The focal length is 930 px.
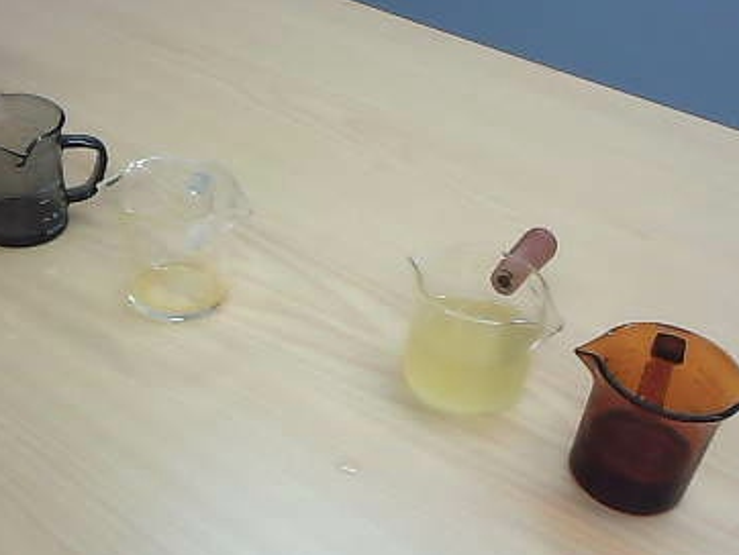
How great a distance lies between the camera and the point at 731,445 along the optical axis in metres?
0.425

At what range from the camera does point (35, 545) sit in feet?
1.114

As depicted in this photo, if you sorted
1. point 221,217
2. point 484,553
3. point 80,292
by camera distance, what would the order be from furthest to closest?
point 221,217 > point 80,292 > point 484,553

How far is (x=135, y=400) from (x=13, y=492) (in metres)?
0.068

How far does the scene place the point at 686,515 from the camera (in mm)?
388

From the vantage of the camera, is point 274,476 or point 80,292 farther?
point 80,292

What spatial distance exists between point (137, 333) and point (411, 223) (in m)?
0.183

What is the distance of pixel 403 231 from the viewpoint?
545 mm

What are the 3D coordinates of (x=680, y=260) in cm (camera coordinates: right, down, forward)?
(18.2, -1.0, 54.9)

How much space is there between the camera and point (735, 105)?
77.8 centimetres

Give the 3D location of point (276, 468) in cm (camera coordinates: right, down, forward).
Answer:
(-3.9, 8.0, 38.3)

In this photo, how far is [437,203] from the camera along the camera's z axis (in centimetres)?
57.5

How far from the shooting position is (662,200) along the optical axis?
60.5 cm

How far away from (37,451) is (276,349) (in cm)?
12.0

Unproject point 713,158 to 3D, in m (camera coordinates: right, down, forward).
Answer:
(0.240, -0.082, 0.661)

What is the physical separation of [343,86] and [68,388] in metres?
0.361

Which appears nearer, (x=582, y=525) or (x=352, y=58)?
(x=582, y=525)

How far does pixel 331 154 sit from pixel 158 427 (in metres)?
0.266

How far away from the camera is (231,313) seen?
1.526 ft

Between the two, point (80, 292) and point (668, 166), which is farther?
point (668, 166)

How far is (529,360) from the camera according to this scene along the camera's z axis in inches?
16.81

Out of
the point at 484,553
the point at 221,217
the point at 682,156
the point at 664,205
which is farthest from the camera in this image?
the point at 682,156

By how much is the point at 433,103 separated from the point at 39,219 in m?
0.313
